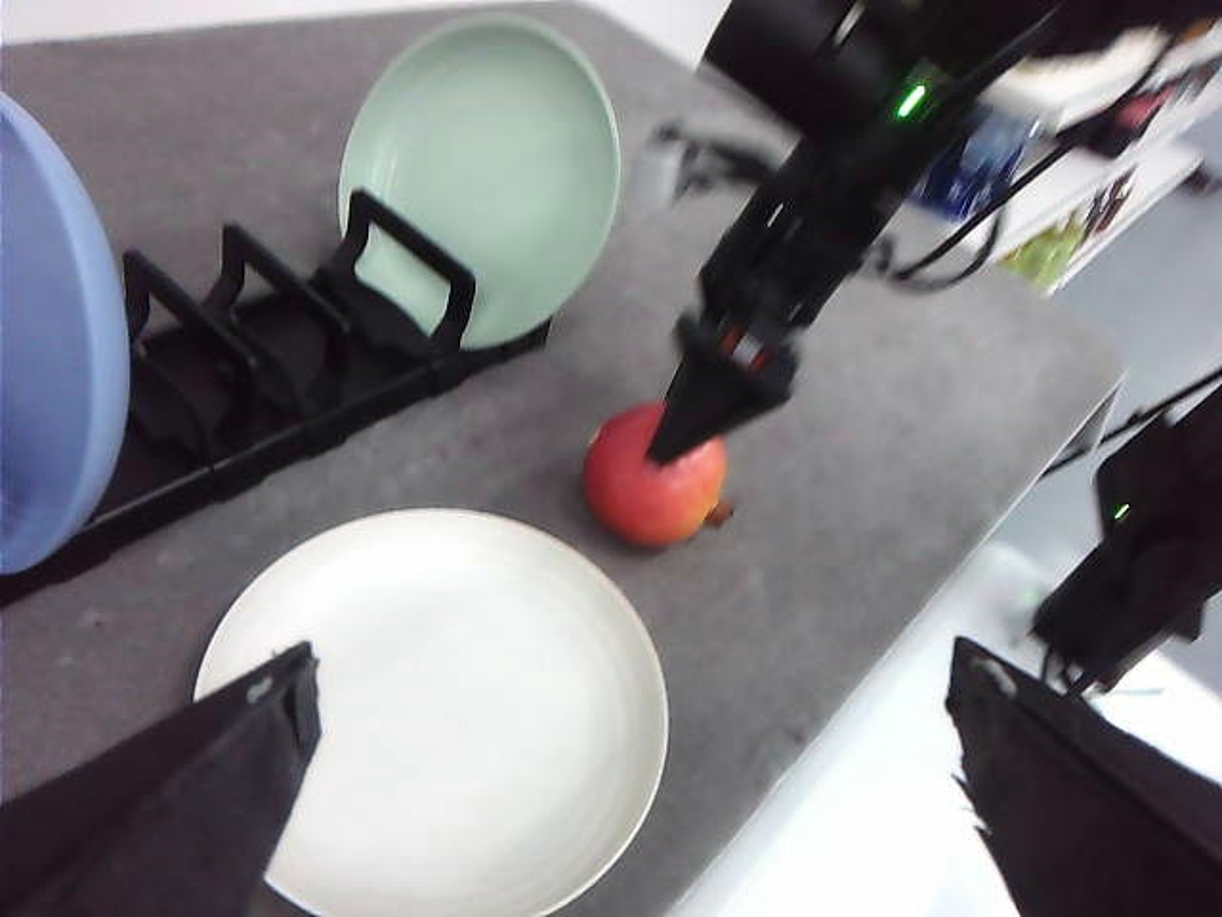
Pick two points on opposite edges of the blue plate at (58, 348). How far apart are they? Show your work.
Real span ≈ 14.4 cm
Edges: (64, 155), (64, 541)
Span in the image = 541 - 155 = 386 px
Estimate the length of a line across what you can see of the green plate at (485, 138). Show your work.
Real span ≈ 18.5 cm
Edges: (389, 68), (589, 268)
Span in the image = √((589 - 389)² + (268 - 68)²) = 283 px
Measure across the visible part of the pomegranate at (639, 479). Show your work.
Real span ≈ 8.4 cm
Edges: (587, 497), (725, 451)
Span in the image = √((725 - 587)² + (497 - 451)²) = 145 px
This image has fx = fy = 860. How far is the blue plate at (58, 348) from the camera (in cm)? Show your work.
Depth = focal length · real span / span in the image = 860 · 14.4 / 386 = 32.1 cm
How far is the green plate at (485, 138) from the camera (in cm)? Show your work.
Depth = focal length · real span / span in the image = 860 · 18.5 / 283 = 56.2 cm
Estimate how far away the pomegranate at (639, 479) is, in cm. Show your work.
Depth = focal length · real span / span in the image = 860 · 8.4 / 145 = 49.8 cm
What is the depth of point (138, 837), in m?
0.081
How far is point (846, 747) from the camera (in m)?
0.458
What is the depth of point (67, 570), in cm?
39.3
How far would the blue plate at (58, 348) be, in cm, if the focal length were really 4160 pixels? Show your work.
Depth = focal length · real span / span in the image = 4160 · 14.4 / 386 = 155.2 cm
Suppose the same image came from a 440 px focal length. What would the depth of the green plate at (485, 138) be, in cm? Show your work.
Depth = focal length · real span / span in the image = 440 · 18.5 / 283 = 28.8 cm
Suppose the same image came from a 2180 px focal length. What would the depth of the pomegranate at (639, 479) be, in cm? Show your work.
Depth = focal length · real span / span in the image = 2180 · 8.4 / 145 = 126.3 cm
